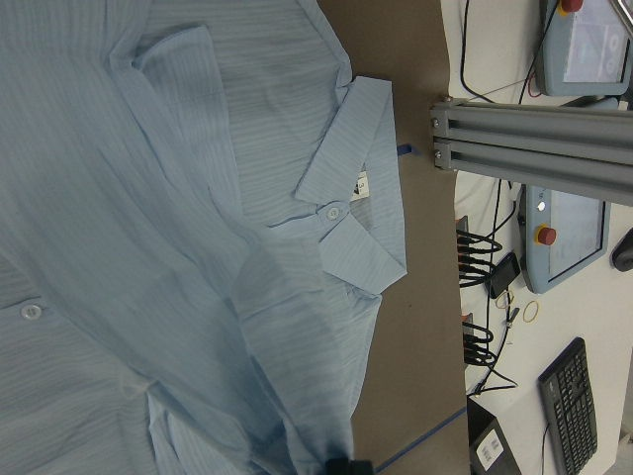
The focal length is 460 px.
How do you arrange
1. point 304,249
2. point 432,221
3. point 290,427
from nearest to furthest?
point 290,427 → point 304,249 → point 432,221

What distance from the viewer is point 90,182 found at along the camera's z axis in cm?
31.1

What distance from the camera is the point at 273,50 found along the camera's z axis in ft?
1.199

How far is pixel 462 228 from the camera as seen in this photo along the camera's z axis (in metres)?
0.665

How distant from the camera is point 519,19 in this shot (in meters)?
0.644

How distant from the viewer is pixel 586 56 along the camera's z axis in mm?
697

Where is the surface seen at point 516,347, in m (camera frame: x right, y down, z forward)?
(0.383, 0.206, 0.881)

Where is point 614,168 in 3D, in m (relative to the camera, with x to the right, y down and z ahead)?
(0.218, -0.052, 0.336)

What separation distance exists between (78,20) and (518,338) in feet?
2.813

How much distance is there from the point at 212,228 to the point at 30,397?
0.601 feet

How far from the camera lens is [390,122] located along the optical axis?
44.2cm

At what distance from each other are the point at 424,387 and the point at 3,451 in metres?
0.452

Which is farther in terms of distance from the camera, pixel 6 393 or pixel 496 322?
pixel 496 322

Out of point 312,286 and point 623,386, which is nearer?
point 312,286

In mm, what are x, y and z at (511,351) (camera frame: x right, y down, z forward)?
(370, 212, 875)

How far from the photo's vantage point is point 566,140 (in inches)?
14.10

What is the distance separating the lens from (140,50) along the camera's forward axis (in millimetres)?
317

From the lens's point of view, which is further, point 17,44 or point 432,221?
point 432,221

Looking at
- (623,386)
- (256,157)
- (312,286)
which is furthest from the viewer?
(623,386)

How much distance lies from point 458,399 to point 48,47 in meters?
0.613

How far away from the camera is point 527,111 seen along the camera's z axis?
38.1 centimetres

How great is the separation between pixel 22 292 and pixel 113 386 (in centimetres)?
10.3

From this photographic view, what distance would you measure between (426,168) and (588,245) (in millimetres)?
549
